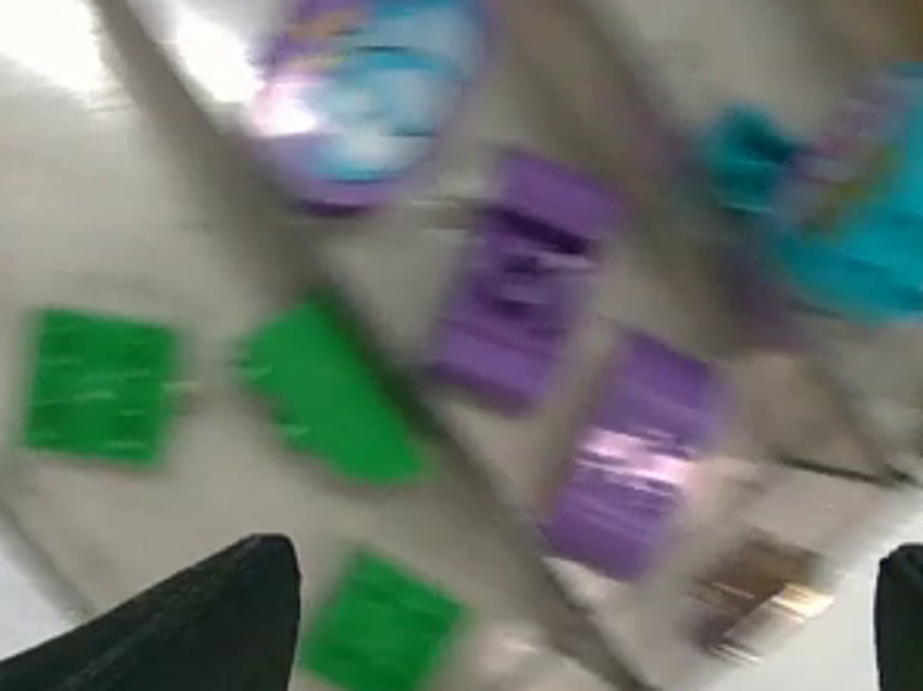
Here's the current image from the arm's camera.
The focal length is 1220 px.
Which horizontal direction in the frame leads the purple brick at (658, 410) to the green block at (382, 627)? Left.
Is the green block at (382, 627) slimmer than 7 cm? Yes.
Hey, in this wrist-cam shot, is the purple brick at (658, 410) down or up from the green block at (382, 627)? Up.
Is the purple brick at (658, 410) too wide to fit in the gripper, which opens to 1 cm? Yes.
